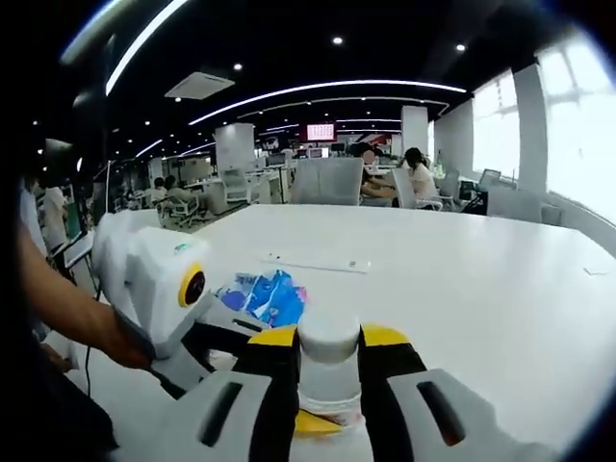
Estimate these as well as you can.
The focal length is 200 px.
Prompt: How far away from the viewer does the spot at x=409, y=84 sit? A rough figure will do.
Response: 3.4 meters.

Prompt: How far away from the viewer does the spot at x=461, y=381 sit? A rough figure will do.
Response: 0.2 meters.

Prompt: How far away from the viewer does the spot at x=259, y=235 sit? A rough figure will do.
Response: 0.7 meters.

Prompt: How far away from the viewer does the spot at x=325, y=136 sit? A rough figure will do.
Response: 3.3 meters.

Prompt: How far away from the viewer does the spot at x=241, y=110 sit? A rough figure will do.
Response: 4.8 meters.

Prompt: How far away from the viewer does the spot at x=274, y=294 sit? A rough figure will do.
Response: 0.3 meters.

